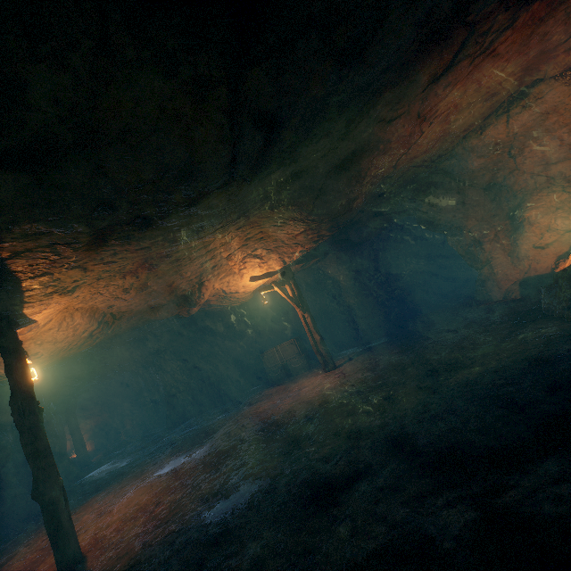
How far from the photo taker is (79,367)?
46.9 feet

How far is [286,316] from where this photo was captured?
1878 centimetres

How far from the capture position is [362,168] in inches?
262

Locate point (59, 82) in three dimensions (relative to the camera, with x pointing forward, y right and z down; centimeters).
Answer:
(224, -177, -159)

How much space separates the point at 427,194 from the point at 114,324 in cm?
1236

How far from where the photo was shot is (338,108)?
4.55 metres

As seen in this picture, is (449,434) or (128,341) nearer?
(449,434)

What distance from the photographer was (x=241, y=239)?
9.17 meters

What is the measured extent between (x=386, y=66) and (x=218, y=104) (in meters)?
2.66

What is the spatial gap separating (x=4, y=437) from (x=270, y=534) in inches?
515

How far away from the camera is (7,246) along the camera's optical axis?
386 centimetres

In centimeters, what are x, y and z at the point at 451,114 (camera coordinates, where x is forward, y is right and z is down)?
(669, 388, -400)

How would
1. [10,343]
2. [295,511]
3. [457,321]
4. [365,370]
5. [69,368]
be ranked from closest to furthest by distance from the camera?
[295,511]
[10,343]
[365,370]
[457,321]
[69,368]

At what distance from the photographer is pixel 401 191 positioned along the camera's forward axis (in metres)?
10.4

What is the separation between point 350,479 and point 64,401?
61.0 ft

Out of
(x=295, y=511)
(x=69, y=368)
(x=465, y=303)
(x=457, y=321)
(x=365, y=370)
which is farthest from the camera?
(x=69, y=368)

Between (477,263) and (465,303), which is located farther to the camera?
(465,303)

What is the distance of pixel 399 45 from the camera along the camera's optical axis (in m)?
3.73

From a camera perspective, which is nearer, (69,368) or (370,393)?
(370,393)

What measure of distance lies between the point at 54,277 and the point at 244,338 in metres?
14.5

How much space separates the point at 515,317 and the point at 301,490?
6876 mm

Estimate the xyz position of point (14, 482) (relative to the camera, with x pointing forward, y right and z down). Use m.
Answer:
(10.48, -9.94, 7.22)

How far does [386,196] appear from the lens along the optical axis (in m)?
10.4
